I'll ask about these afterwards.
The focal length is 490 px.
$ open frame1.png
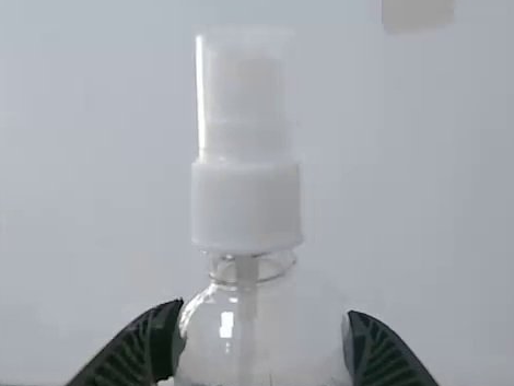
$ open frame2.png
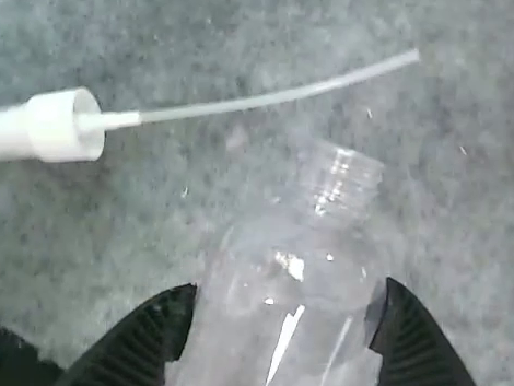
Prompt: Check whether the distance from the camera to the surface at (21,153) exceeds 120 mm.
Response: yep

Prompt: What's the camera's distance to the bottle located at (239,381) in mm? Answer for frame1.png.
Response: The depth is 103 mm.

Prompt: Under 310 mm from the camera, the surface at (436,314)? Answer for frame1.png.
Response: nope

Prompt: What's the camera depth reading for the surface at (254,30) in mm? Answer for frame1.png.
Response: Maybe 511 mm.

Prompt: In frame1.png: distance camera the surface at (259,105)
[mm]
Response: Roughly 94 mm.

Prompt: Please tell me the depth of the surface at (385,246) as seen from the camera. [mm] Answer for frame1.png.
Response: 498 mm or so.

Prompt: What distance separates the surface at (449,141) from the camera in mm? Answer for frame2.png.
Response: Around 175 mm.

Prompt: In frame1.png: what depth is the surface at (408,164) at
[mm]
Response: Roughly 478 mm from the viewpoint.

